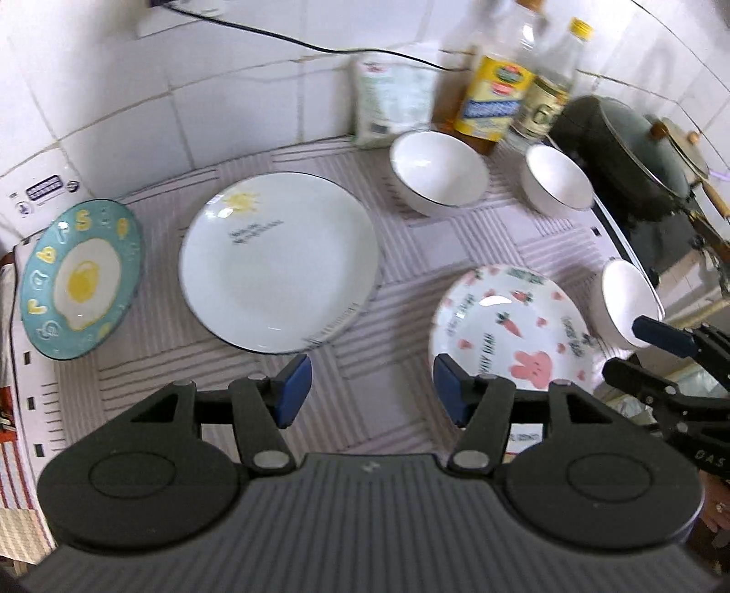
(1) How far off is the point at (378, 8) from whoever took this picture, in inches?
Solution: 10.9 in
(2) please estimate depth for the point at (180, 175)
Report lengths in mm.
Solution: 379 mm
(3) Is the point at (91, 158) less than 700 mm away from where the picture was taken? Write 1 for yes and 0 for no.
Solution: 1
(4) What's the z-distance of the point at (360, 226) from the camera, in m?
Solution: 0.354 m
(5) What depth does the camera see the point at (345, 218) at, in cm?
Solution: 35.9 cm
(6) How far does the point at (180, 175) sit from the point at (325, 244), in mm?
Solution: 214 mm
